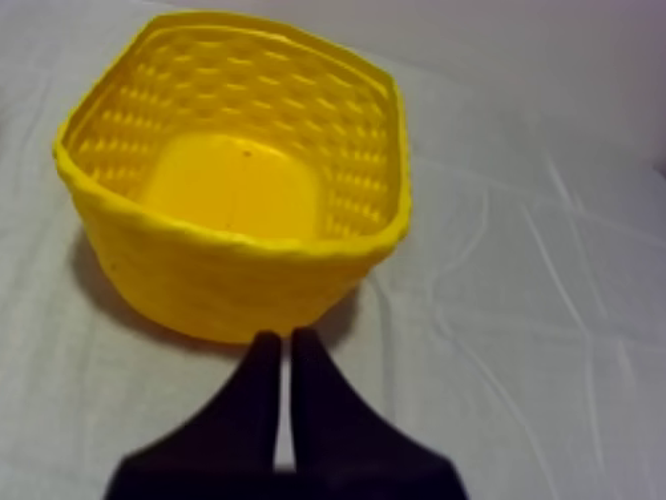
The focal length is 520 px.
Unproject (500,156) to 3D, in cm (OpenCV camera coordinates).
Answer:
(18.3, -10.2, 53.7)

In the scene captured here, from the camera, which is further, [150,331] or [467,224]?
[467,224]

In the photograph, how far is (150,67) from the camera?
0.319m

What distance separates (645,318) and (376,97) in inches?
13.21

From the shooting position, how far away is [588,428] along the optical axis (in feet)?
1.089

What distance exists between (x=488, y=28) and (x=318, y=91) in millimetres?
327

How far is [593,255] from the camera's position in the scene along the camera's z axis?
18.58 inches

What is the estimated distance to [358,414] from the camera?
0.288 feet

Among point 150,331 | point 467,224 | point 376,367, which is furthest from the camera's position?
point 467,224

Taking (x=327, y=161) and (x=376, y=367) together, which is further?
(x=327, y=161)

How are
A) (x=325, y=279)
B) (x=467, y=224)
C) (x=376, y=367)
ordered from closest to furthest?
(x=325, y=279) → (x=376, y=367) → (x=467, y=224)

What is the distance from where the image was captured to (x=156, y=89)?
334 millimetres

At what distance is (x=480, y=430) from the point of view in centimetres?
30.6

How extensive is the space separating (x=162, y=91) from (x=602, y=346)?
40.5cm

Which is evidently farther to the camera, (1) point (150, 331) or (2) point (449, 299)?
(2) point (449, 299)

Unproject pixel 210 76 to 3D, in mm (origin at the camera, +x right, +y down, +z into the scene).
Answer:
(-91, -131, 367)

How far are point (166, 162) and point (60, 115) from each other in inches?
4.49

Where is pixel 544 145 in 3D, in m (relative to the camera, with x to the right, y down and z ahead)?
(0.263, -0.129, 0.594)

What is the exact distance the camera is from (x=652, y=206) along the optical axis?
23.77 inches

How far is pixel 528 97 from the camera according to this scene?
2.118ft

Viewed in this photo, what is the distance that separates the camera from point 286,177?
398 mm

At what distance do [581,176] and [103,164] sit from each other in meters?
0.533

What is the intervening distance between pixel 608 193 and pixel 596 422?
0.342m
